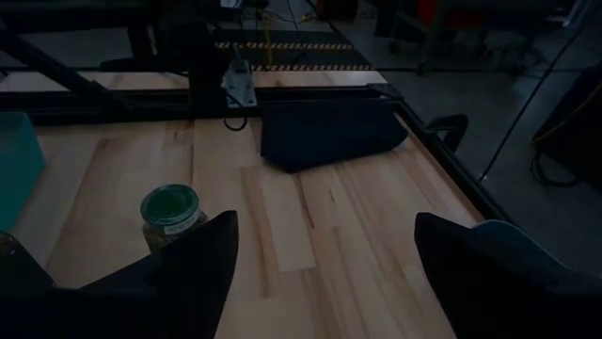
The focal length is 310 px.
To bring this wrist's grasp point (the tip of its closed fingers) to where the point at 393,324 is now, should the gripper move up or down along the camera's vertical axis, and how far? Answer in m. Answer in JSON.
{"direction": "down", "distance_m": 0.131}

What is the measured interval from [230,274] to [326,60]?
2926 mm

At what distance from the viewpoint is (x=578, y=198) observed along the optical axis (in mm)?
1752

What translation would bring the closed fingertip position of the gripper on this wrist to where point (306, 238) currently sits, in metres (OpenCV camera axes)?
(-0.007, 0.061, 0.256)

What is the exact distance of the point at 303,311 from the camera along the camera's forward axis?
0.301m

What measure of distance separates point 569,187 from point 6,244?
94.96 inches

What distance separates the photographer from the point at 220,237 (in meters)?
0.087

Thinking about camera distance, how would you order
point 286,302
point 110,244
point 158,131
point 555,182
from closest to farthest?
point 286,302 → point 110,244 → point 158,131 → point 555,182

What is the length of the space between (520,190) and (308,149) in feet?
5.882

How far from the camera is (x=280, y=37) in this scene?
3.143 m

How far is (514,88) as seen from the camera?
9.437 ft

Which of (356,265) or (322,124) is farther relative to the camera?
(322,124)

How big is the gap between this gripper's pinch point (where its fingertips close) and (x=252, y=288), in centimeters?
23.5

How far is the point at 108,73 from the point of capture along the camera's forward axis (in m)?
0.607

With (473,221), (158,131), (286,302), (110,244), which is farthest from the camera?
(158,131)

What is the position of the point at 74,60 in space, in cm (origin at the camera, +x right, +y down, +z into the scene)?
(-153.2, -74.4, 203.4)

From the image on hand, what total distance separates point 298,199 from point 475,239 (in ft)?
1.102

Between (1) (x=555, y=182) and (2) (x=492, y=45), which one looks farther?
(2) (x=492, y=45)

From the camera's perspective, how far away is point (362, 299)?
0.316 m

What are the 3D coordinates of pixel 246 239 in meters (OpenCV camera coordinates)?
(-0.065, 0.078, 0.355)

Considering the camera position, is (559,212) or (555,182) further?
(555,182)

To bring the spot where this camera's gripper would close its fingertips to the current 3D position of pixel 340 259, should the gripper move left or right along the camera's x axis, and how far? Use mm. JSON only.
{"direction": "right", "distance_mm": 32}

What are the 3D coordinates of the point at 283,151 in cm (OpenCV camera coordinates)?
(-2.9, -3.1, 45.6)

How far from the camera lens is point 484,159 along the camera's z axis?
196.1 centimetres

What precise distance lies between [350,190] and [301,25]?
3472 millimetres

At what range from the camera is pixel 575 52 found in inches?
133.98

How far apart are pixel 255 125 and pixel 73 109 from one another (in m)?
0.287
